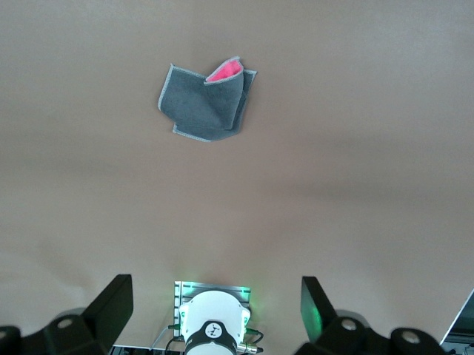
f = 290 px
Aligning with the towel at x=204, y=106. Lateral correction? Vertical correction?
0.050 metres to the left; 0.151 metres up
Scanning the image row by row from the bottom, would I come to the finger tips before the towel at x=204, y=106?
yes
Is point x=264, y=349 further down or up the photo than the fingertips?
down
